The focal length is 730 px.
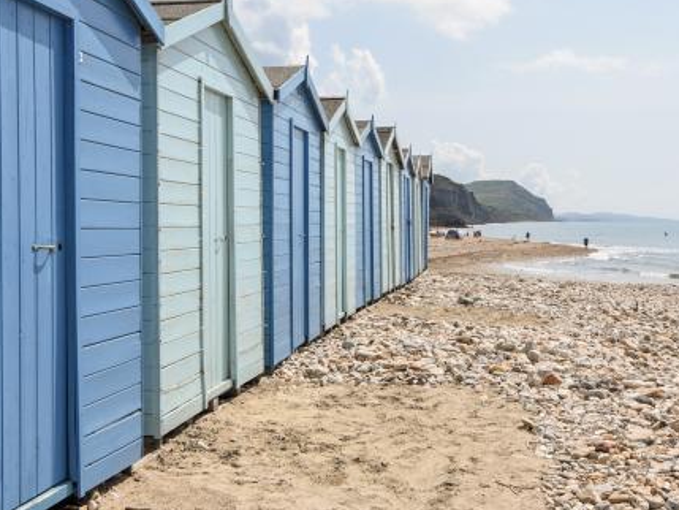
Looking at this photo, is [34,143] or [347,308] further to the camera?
[347,308]

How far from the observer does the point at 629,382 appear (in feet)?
25.9

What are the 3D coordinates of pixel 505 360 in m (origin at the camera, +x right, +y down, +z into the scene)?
(2.08, 1.31, 9.03)

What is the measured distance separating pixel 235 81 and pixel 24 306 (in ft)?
12.6

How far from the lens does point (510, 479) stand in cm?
532

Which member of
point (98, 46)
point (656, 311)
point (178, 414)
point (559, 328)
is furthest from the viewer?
point (656, 311)

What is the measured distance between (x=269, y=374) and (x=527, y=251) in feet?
125

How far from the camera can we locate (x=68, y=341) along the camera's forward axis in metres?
4.63

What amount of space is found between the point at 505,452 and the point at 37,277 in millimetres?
3731

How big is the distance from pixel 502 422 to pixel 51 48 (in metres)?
4.79

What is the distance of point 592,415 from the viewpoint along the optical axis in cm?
673

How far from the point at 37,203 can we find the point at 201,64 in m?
2.73

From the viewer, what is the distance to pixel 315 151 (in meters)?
10.5

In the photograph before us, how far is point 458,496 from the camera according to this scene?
199 inches

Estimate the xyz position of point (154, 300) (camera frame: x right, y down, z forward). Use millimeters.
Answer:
(-1400, 337, 5747)

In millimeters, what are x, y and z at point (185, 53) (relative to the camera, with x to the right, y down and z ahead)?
(-1298, -1720, 6272)

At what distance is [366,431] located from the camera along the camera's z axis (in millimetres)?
6539

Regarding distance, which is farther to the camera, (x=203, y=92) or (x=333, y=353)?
(x=333, y=353)

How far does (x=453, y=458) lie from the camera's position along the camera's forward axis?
5.80 meters

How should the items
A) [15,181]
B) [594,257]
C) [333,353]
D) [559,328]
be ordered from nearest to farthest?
1. [15,181]
2. [333,353]
3. [559,328]
4. [594,257]

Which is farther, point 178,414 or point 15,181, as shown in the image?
point 178,414

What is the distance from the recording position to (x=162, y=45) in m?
5.70

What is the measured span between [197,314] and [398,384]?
2705 mm
